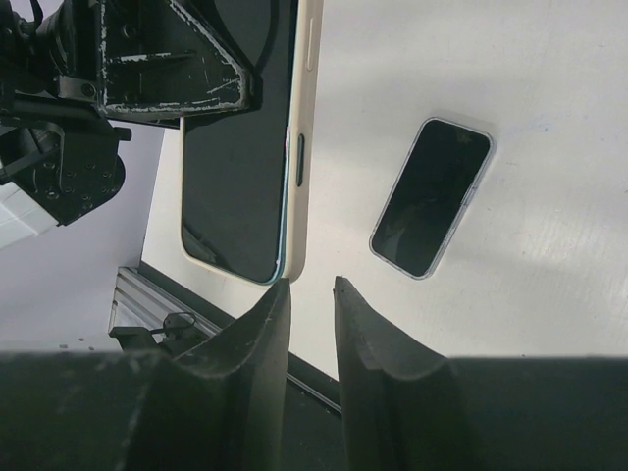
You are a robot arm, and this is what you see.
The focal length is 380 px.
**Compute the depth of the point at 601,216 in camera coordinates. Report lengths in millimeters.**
293 millimeters

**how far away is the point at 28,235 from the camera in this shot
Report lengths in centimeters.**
27.6 centimeters

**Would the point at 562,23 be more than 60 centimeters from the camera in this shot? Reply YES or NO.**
NO

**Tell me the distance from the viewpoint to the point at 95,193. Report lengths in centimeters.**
28.6 centimeters

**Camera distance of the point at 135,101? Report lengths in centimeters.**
18.3 centimeters

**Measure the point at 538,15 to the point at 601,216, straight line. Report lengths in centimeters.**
18.0 centimeters

